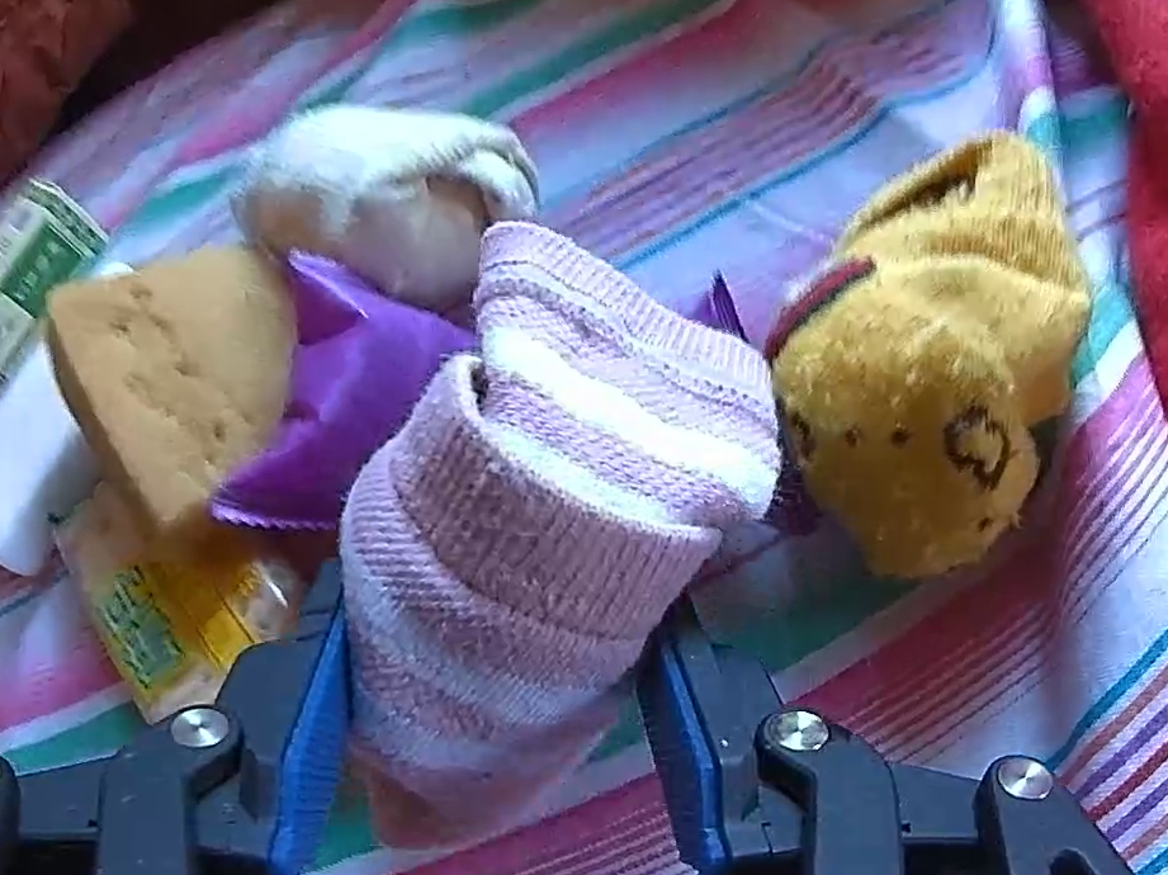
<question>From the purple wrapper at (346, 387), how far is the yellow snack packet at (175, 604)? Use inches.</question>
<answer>approx. 3 in</answer>
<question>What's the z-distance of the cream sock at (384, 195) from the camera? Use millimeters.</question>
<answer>approx. 174 mm</answer>
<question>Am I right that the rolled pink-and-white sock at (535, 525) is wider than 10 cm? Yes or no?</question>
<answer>no</answer>
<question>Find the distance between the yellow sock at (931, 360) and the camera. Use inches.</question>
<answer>approx. 4 in</answer>
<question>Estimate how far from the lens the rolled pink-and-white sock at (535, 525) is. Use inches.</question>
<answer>approx. 3 in</answer>
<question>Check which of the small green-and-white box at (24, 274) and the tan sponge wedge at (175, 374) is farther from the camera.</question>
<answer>the small green-and-white box</answer>
